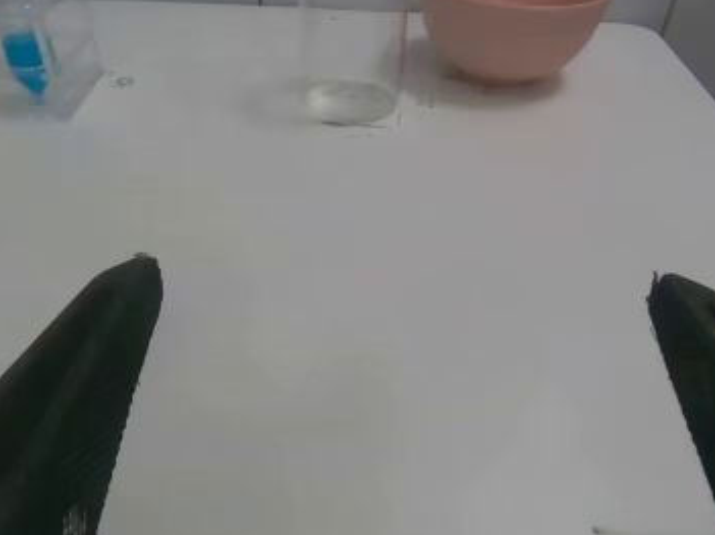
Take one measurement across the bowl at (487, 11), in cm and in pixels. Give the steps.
Actual span ≈ 12.6 cm
Opposite edges: (424, 17), (601, 17)
Span in pixels = 601 - 424 = 177 px
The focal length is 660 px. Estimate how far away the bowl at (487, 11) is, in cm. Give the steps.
Distance = focal length · actual span / span in pixels = 660 · 12.6 / 177 = 47.0 cm
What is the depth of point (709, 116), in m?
0.500
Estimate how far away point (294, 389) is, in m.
0.287
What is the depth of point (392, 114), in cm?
48.3
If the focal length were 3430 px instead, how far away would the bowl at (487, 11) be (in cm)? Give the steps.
Distance = focal length · actual span / span in pixels = 3430 · 12.6 / 177 = 244.2 cm
